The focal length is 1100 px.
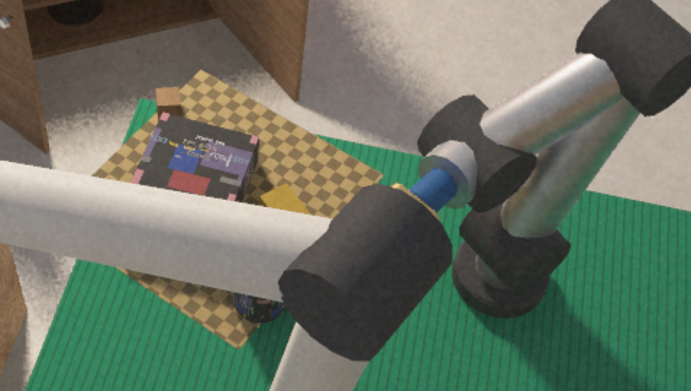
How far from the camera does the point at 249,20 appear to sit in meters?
2.87

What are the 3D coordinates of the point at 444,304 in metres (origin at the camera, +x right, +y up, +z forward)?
(0.139, -0.155, 1.578)

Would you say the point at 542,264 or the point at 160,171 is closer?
the point at 542,264

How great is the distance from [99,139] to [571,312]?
1.52 meters

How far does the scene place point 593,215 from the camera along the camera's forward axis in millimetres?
1697

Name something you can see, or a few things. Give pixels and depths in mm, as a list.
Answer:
- block (168, 102): 1697 mm

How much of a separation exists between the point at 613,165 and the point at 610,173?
0.085 feet

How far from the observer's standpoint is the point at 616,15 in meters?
1.29

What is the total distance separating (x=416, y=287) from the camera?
912 mm

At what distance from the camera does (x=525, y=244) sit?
147.0 cm

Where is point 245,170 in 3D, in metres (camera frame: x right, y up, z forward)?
(-0.146, 0.037, 1.608)

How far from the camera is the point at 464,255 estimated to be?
5.211ft

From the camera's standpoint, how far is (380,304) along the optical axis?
883 millimetres

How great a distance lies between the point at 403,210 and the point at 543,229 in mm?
582

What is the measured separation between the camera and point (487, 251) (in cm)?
150.2

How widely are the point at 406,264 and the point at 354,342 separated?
7.9 centimetres
